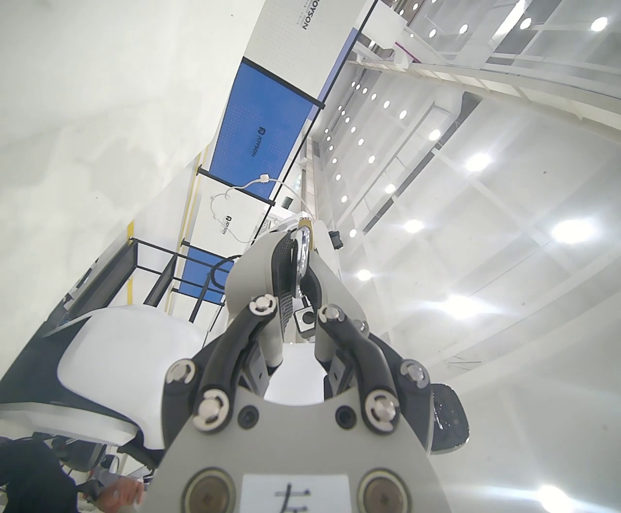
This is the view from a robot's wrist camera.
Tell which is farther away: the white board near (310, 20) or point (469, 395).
point (469, 395)
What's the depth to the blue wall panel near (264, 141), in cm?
283.8
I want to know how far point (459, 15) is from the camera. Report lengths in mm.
6149
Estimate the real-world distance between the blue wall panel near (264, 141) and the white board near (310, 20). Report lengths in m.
1.253
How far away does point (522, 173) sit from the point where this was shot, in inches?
196.5
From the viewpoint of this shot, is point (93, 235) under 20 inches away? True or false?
true
